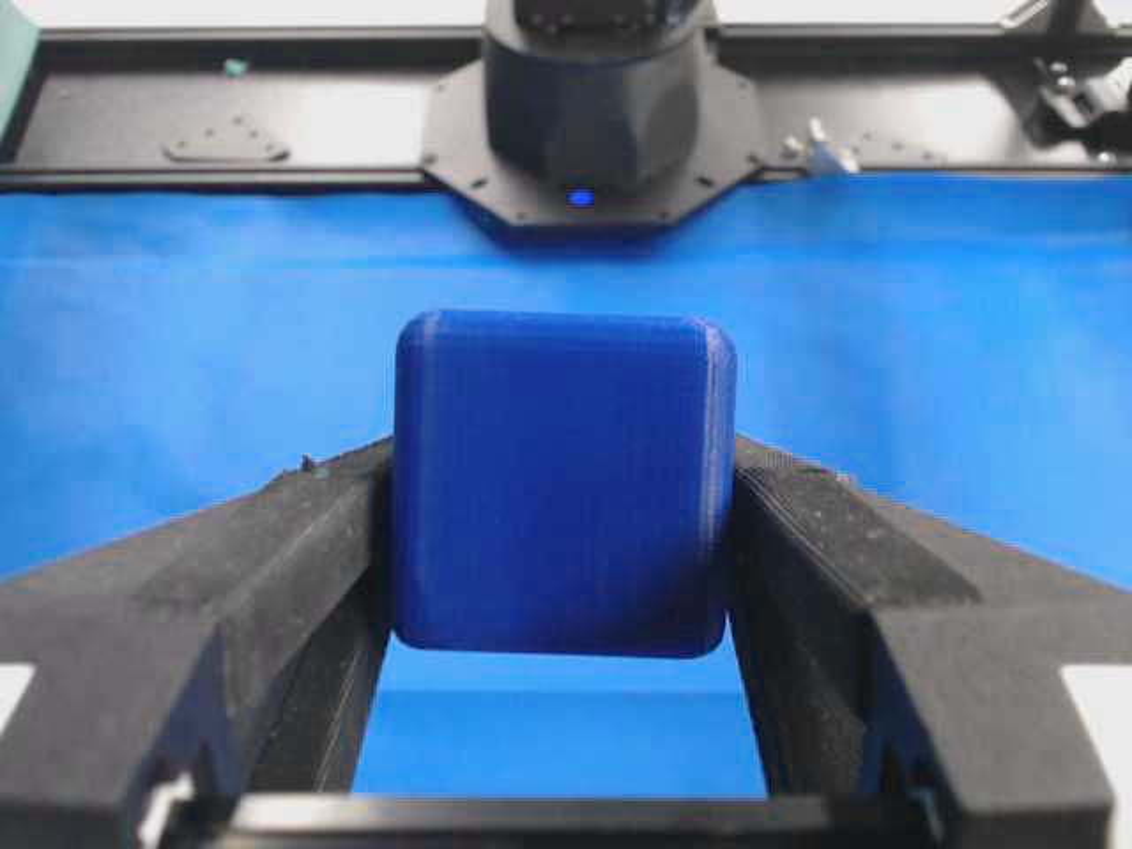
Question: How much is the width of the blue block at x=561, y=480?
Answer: Around 42 mm across.

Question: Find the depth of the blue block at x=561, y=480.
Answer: Looks like 137 mm.

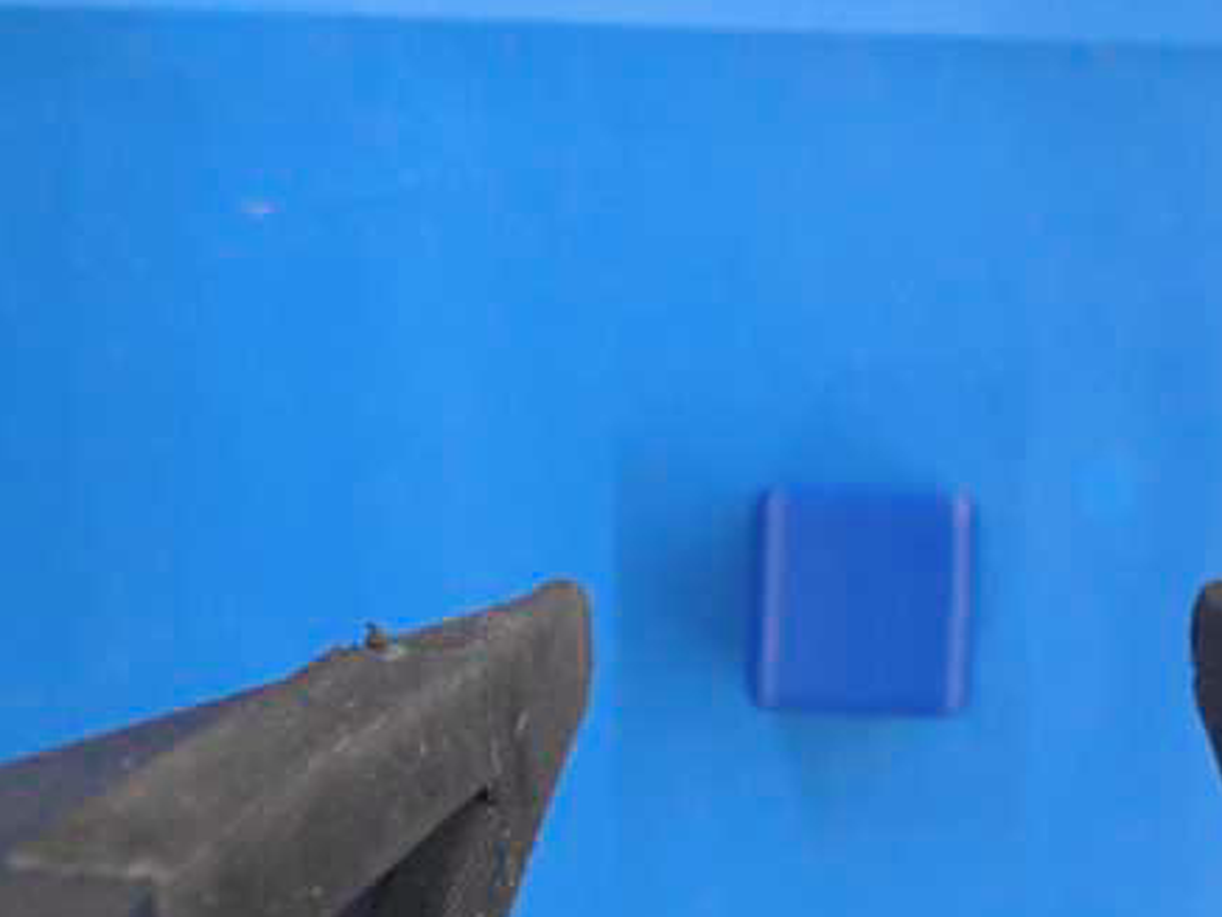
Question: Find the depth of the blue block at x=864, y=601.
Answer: Looks like 316 mm.

